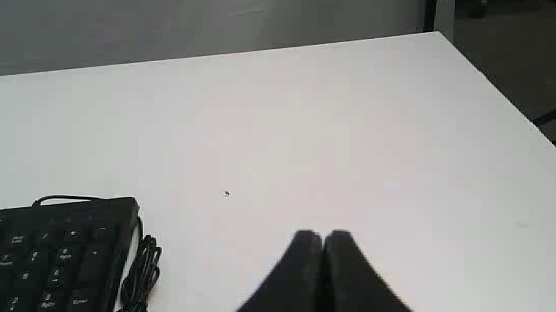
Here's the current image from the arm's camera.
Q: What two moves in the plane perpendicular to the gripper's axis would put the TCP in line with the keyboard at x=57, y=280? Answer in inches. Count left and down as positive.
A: (5.9, 4.0)
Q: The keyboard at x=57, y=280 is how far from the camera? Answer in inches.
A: 11.7
